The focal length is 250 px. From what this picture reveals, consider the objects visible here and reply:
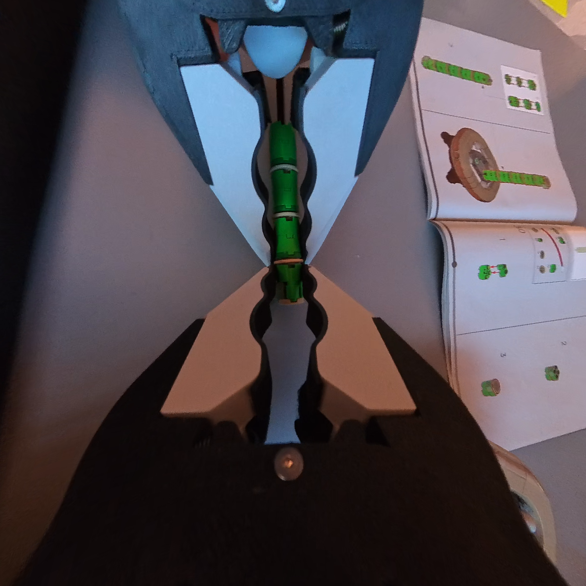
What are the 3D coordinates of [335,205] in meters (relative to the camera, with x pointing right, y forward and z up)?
(0.021, 0.123, 0.044)

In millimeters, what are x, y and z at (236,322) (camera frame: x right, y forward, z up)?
(-21, 94, -11)

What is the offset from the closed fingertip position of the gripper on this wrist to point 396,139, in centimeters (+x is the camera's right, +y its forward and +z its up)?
(8.8, 5.1, 11.4)

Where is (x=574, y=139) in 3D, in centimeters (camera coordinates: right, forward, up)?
(30.6, 26.8, 16.7)

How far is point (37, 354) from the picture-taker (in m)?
0.127

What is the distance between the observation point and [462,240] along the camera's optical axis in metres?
0.193

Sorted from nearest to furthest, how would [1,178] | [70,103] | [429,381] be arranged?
[429,381]
[1,178]
[70,103]

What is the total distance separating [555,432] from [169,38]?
1.191 feet

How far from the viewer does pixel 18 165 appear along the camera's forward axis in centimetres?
12.1

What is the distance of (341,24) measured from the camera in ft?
0.272

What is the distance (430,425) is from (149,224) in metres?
0.166

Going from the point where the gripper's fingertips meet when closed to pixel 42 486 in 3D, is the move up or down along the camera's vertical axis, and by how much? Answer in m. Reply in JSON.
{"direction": "down", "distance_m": 0.109}

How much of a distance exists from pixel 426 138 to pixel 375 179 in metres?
0.067

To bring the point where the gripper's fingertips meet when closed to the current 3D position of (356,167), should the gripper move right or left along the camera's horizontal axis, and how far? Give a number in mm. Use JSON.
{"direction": "right", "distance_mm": 30}

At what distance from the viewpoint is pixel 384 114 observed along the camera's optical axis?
0.317ft

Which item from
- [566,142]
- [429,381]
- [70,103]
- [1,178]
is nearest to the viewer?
[429,381]

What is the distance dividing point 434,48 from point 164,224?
288 millimetres

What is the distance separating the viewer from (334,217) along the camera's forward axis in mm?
130

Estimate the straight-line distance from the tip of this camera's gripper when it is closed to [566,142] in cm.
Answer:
34.7

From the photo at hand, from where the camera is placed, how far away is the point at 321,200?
0.120 metres

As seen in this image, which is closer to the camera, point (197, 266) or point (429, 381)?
point (429, 381)

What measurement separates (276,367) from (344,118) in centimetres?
13.6

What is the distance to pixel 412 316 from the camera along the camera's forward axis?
0.624 ft

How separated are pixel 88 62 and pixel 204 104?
0.130m

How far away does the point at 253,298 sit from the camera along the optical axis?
0.107m

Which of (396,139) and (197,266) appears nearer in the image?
(197,266)

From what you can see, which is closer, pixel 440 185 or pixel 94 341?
pixel 94 341
